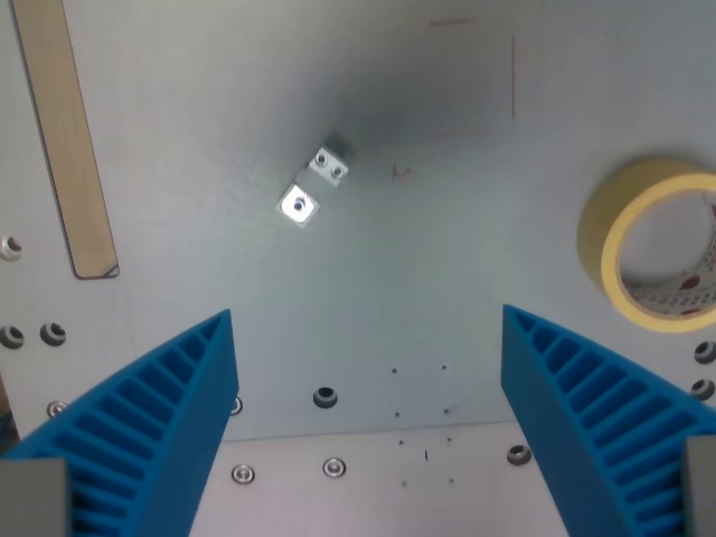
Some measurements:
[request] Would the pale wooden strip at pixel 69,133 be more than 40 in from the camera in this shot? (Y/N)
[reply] N.
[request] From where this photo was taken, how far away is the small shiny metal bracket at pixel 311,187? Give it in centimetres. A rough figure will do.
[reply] Somewhere near 43 cm.
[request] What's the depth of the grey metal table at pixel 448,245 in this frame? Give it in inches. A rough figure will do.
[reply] Estimated at 18 in.
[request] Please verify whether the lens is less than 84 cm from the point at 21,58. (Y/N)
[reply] Y.
